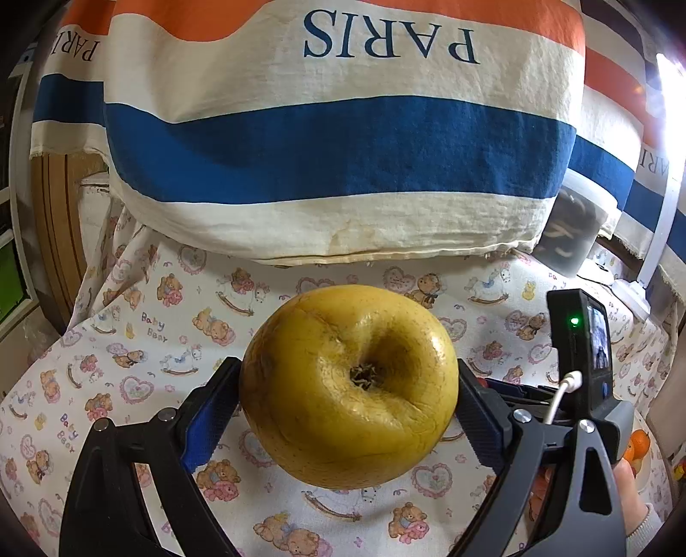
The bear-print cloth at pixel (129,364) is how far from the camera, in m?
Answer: Close to 0.192 m.
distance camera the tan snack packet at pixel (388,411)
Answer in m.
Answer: There isn't a tan snack packet in this view.
